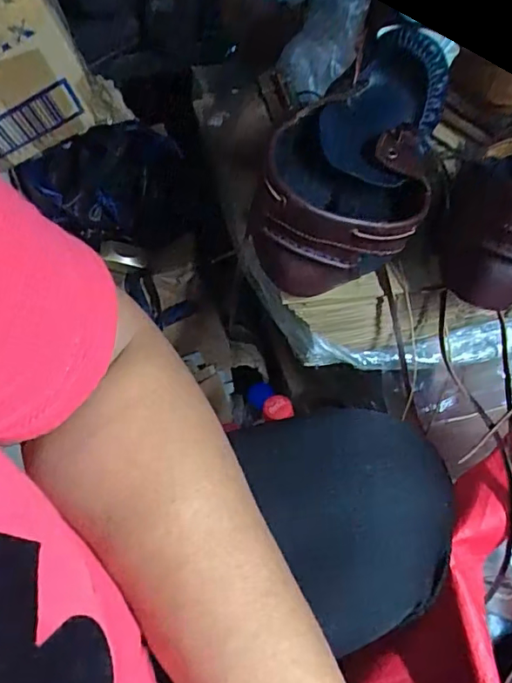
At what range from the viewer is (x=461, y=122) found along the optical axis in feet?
1.699

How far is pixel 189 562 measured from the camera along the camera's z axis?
214 mm

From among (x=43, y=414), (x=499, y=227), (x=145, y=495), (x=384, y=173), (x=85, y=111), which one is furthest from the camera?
(x=85, y=111)

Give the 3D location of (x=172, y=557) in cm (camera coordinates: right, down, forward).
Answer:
(-3.3, 8.6, 21.6)

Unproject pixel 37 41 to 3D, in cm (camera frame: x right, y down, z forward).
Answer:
(-16.6, -22.7, 40.8)

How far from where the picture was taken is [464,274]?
14.80 inches

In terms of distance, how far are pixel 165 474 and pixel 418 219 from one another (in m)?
0.250

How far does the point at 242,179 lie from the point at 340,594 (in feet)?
1.192

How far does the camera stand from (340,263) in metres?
0.377

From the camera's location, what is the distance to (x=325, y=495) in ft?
1.255

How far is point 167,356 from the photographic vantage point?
26.1 cm

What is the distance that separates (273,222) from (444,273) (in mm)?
135

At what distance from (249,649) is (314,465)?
18.7 centimetres

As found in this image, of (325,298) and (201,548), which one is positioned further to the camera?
(325,298)

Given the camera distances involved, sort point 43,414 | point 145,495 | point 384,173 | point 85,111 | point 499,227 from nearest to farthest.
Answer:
1. point 43,414
2. point 145,495
3. point 499,227
4. point 384,173
5. point 85,111

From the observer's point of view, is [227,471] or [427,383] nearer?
[227,471]

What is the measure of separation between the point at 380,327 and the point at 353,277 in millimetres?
54

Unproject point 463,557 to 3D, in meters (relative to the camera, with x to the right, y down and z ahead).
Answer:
(0.148, 0.154, 0.384)

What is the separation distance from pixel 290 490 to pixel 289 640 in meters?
0.180

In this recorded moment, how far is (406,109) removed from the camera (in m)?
0.419

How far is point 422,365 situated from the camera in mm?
424

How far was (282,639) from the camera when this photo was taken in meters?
0.204
